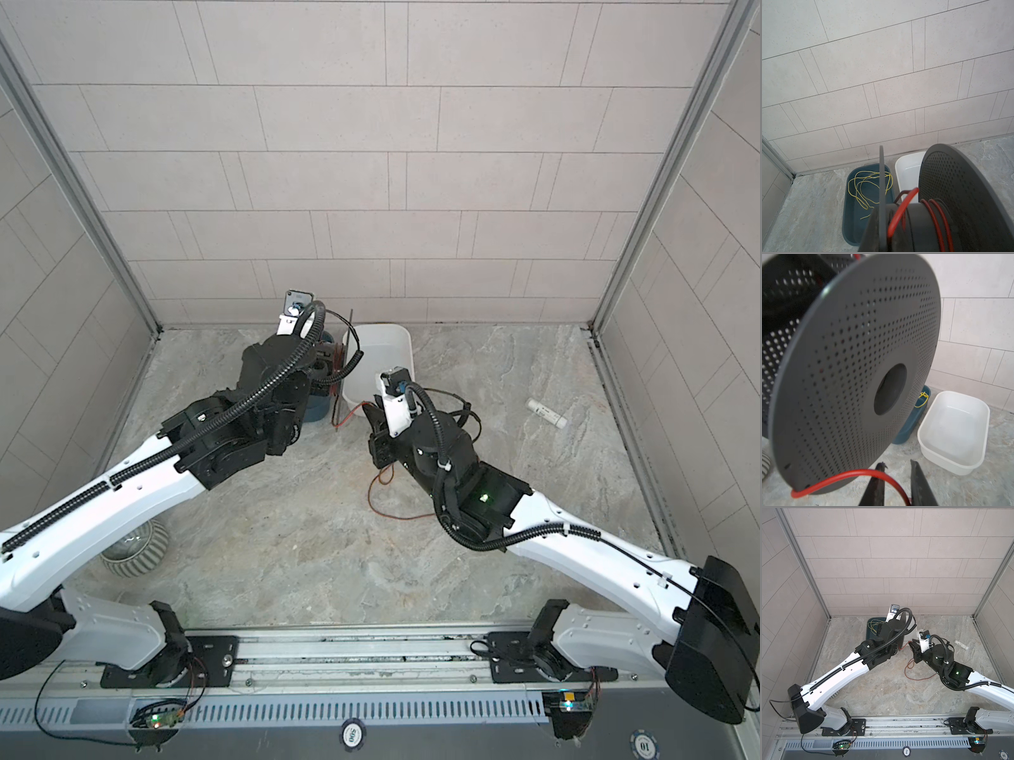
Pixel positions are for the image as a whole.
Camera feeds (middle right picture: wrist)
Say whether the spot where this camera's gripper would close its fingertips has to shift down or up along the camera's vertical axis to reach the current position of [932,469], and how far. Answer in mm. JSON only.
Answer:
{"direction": "down", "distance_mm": 165}

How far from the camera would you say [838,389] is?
8.2 centimetres

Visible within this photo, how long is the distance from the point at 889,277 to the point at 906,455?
409 mm

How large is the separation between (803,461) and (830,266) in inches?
4.73

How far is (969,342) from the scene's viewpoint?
477mm

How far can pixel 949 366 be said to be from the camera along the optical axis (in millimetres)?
561

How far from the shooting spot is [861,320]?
7.7cm

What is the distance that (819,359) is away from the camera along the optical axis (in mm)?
68

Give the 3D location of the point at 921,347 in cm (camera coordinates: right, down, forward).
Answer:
(3.5, -3.1, 14.8)

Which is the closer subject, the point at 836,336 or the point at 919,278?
the point at 836,336

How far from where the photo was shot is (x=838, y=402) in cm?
8.7

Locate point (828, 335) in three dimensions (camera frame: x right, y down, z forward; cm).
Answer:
(-2.6, -1.8, 6.6)

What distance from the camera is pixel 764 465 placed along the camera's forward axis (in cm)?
38.9

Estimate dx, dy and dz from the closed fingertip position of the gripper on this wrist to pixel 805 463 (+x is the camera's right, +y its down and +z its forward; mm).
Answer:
(-53, -11, -7)

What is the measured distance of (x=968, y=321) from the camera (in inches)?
17.74

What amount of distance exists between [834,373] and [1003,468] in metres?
0.468

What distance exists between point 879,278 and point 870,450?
13.9cm

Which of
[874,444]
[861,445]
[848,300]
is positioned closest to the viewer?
[848,300]

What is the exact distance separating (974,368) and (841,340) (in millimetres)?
549

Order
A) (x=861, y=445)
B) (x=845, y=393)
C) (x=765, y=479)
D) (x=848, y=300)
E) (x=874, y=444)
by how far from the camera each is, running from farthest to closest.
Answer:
(x=765, y=479), (x=874, y=444), (x=861, y=445), (x=845, y=393), (x=848, y=300)

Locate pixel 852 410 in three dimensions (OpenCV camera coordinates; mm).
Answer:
(-24, 20, 99)

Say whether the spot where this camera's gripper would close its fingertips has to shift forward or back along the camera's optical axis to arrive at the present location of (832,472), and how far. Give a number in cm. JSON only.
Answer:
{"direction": "forward", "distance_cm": 1.8}

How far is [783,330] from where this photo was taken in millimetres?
100

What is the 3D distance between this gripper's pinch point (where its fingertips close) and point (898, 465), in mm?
329

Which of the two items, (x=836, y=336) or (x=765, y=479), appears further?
(x=765, y=479)

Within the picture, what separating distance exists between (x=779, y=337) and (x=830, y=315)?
6.0 centimetres

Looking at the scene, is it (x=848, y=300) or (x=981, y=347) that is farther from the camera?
(x=981, y=347)
